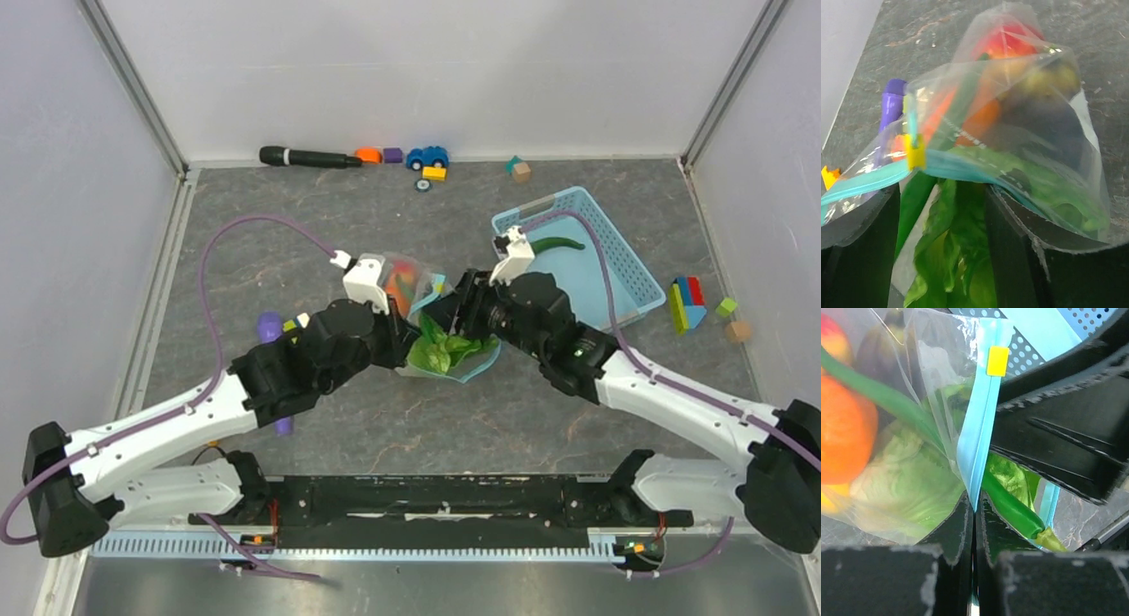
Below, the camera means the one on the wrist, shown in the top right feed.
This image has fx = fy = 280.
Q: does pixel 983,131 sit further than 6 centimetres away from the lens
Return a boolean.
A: True
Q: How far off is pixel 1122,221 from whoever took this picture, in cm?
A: Approx. 27.5 centimetres.
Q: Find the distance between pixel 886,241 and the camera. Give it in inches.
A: Approx. 4.2 inches.
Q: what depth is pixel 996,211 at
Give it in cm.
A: Approx. 11.3 centimetres.
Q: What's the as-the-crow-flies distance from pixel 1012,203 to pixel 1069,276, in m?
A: Approx. 0.056 metres.
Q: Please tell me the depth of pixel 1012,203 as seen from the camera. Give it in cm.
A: Approx. 10.9 centimetres.
